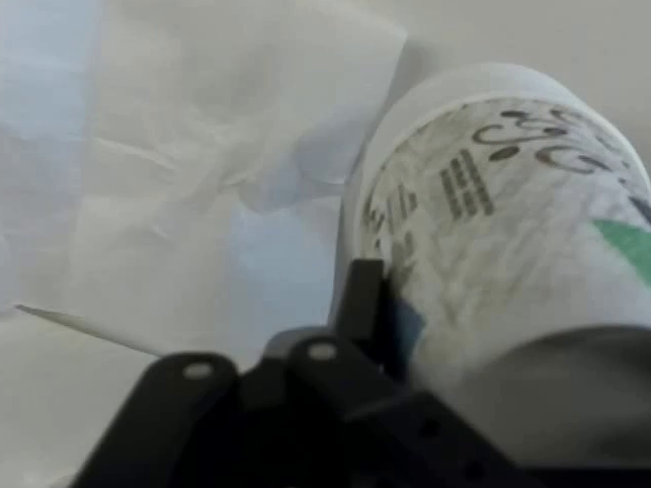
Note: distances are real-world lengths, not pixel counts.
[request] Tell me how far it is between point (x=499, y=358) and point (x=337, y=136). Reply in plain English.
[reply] Going straight from point (x=499, y=358) to point (x=337, y=136) covers 21.5 centimeters.
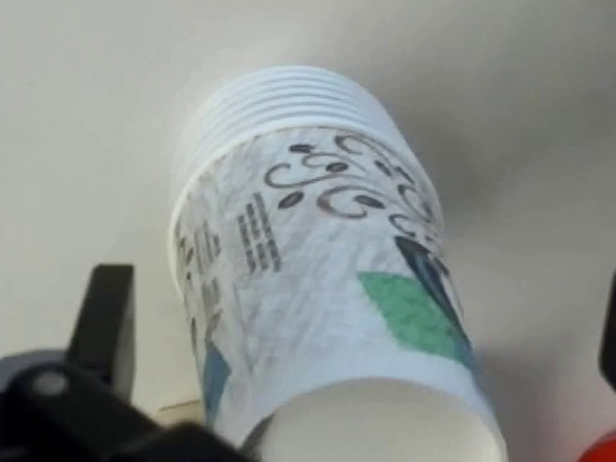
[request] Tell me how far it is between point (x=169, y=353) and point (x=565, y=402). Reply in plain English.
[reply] Going straight from point (x=169, y=353) to point (x=565, y=402) covers 17.3 centimeters.
